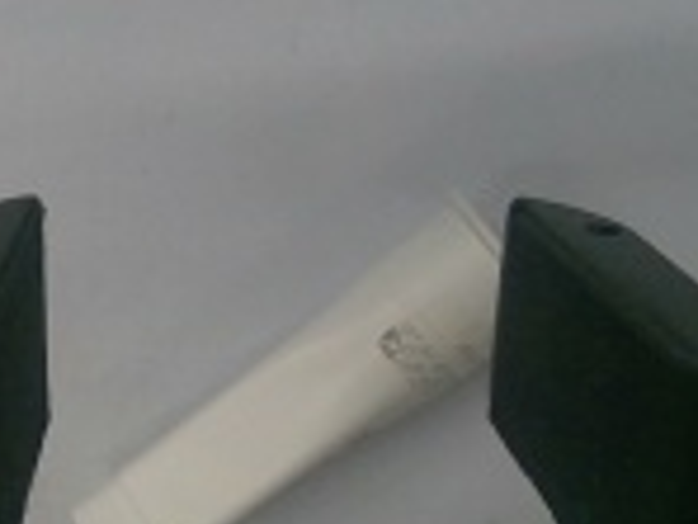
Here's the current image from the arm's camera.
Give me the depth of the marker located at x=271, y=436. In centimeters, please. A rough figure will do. 17 centimetres
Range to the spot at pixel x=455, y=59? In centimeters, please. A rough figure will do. 19 centimetres
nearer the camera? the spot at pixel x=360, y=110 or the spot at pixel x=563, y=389 the spot at pixel x=563, y=389
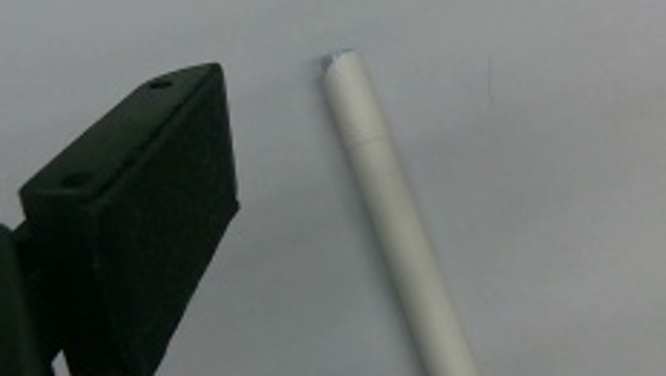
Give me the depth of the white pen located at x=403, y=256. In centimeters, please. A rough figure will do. 17 centimetres
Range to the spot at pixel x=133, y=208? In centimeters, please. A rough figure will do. 8 centimetres
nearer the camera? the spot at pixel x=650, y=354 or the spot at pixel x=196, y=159 the spot at pixel x=196, y=159
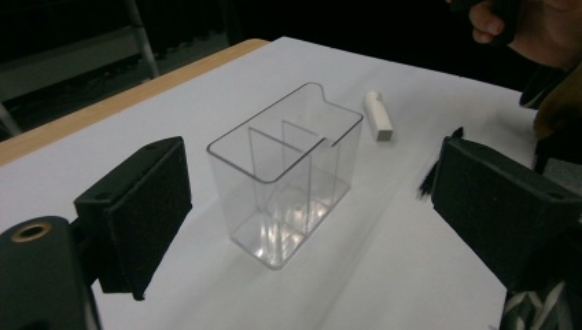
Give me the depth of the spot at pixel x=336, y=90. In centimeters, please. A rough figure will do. 48 centimetres
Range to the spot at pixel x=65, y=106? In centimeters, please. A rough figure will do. 183 centimetres
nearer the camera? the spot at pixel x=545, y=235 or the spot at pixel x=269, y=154 the spot at pixel x=545, y=235
